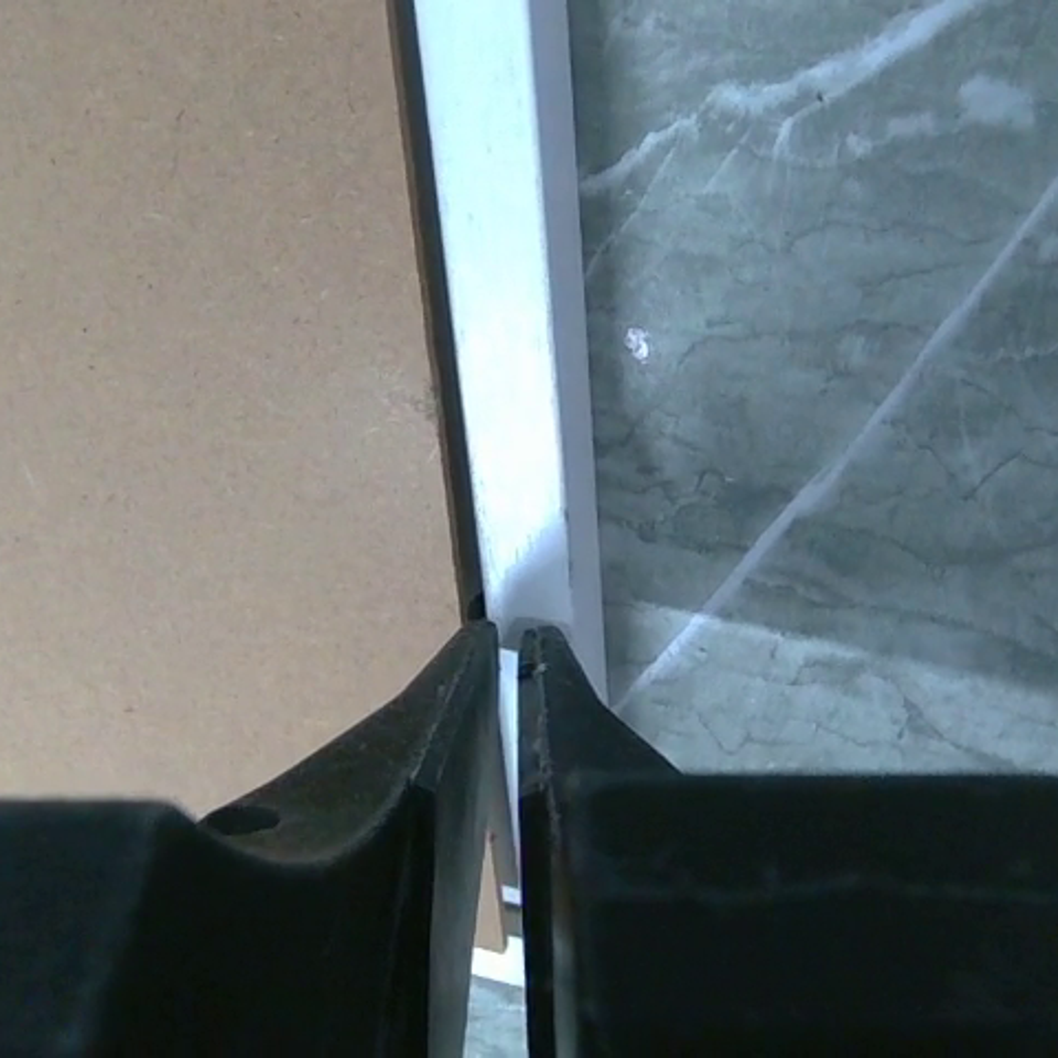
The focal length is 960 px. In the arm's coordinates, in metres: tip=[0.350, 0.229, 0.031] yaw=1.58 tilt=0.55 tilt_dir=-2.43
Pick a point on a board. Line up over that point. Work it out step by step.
Board: pixel (14, 355)
Where the gripper would land: (535, 609)
Offset right in the image ≈ -0.096 m
Offset up in the image ≈ 0.035 m
Image right, in the arm's axes = (cos(yaw), sin(yaw)) = (cos(1.58), sin(1.58)) = (-0.009, 1.000)
Image up, in the arm's axes = (-sin(yaw), cos(yaw)) = (-1.000, -0.009)
Move = offset right * image right + offset up * image up = -0.096 * (-0.009, 1.000) + 0.035 * (-1.000, -0.009) = (-0.034, -0.096) m
Goal = tip + move = (0.350, 0.229) + (-0.034, -0.096) = (0.316, 0.133) m
Distance to move = sqrt((-0.034)^2 + (-0.096)^2) = 0.102 m
Lined up to begin with (within 0.02 m)? 0.102 >= 0.02, so no
